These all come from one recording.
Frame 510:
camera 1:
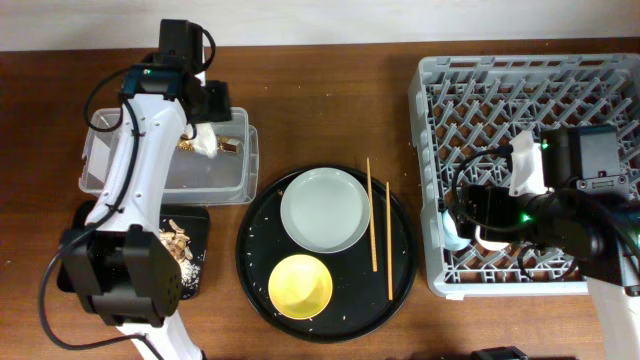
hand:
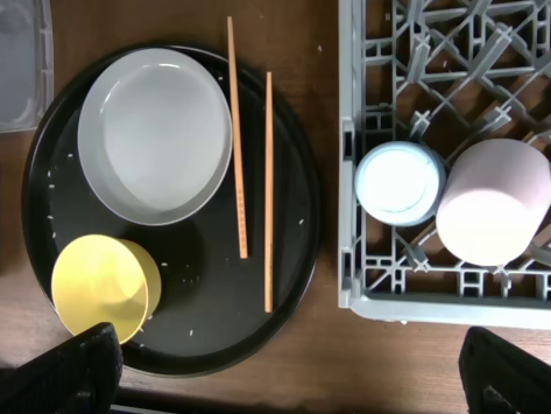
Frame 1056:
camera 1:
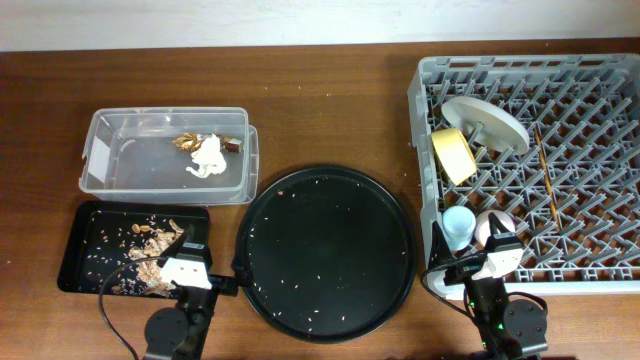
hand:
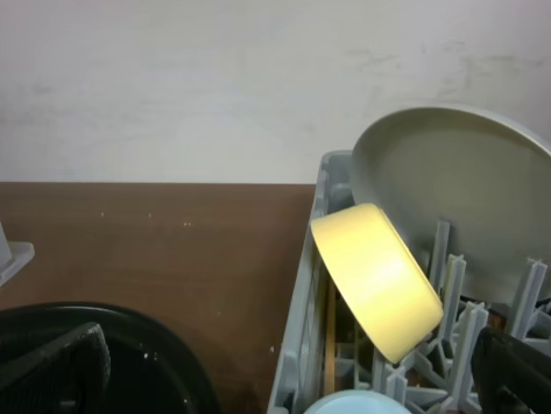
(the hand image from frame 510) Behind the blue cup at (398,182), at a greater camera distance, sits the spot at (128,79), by 6.6 in.
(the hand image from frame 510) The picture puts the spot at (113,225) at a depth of 17.7 in.
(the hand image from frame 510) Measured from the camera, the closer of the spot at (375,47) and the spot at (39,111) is the spot at (375,47).
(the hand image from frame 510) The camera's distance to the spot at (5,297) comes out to 19.7 in.
